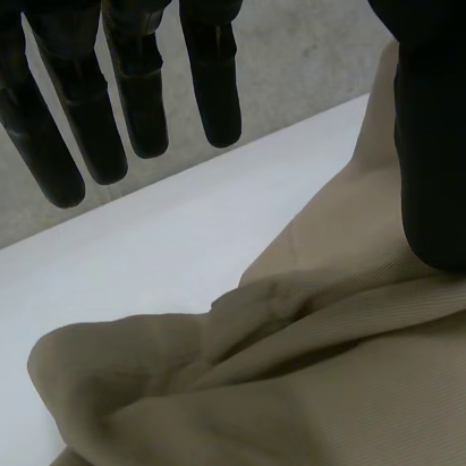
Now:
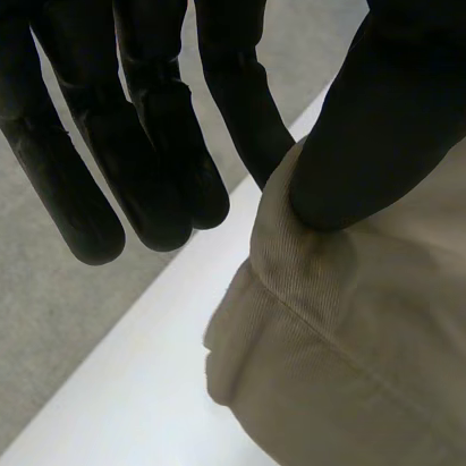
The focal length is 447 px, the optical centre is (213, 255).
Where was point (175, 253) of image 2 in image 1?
[119, 194]
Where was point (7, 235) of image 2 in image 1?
out of view
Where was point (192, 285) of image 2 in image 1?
[115, 232]
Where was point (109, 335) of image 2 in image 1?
out of view
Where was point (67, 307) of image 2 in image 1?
out of view
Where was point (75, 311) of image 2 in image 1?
out of view
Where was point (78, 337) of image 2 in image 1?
out of view
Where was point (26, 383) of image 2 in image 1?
out of view
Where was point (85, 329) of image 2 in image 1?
out of view
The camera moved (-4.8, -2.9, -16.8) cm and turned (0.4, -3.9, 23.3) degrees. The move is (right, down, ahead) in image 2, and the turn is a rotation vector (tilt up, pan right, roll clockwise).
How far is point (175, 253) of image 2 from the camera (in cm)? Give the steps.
In image 1: (119, 194)
Lens distortion: small
Corrected for the turn = (119, 194) rotated by (-0.4, 3.9, -23.3) degrees = (134, 233)
Disparity in x = 134 − 175 = -41 px
Pixels from centre = 134 − 213 = -79 px
Depth = (focal length × move right − pixels from centre × move ahead) / disparity = (447 × (-4.8) − (-79) × (-16.8)) / (-41) = (-2145.6 − 1327.2) / (-41) = -3472.8 / (-41) = 84.7 cm
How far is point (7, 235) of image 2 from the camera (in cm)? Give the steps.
In image 1: out of view, so can't triangulate
Depth by eye ≈ 71.1 cm
